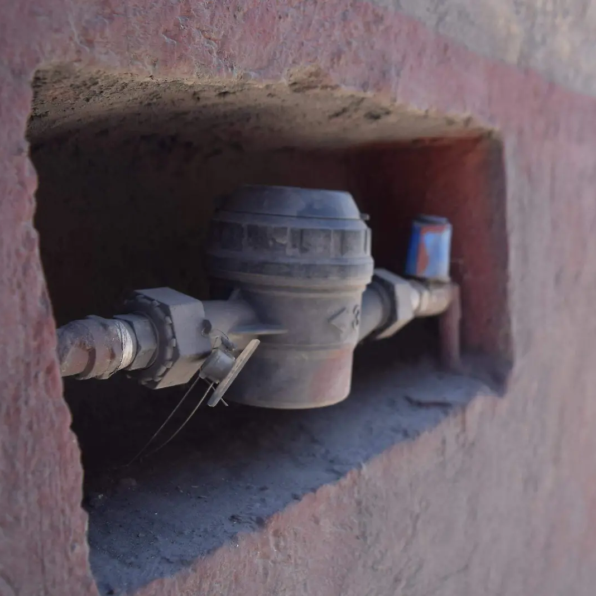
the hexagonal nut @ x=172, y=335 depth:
53 centimetres
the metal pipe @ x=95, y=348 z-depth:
49 centimetres
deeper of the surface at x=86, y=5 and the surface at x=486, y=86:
the surface at x=486, y=86
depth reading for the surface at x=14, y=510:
43 centimetres
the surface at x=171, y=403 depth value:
69 centimetres
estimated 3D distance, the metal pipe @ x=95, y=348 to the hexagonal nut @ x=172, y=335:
4 centimetres
